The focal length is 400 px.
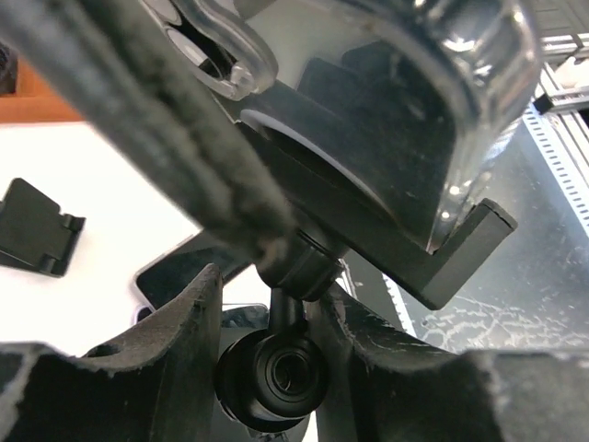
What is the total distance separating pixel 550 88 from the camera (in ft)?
2.412

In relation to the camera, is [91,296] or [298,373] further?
[91,296]

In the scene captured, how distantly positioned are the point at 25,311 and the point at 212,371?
39.4 cm

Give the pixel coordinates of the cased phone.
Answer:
(426,119)

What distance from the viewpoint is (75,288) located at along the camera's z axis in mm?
421

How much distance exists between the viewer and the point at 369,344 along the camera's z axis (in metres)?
0.077

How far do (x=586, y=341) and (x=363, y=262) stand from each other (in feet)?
1.071

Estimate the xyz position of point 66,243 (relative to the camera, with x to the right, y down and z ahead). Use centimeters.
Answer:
(-25.3, 2.5, 42.4)

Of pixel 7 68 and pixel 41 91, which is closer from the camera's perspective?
pixel 7 68

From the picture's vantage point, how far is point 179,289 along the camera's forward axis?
0.433 m

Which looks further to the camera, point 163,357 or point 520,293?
point 520,293

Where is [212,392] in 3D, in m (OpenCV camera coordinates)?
(-0.024, 0.049, 0.112)

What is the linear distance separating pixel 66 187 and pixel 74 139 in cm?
6.7

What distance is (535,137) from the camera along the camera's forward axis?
678mm

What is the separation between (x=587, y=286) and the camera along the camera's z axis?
0.591 metres

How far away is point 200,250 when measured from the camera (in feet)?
1.508

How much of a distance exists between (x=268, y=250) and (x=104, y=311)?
38.5cm

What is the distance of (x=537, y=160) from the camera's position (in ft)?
2.168
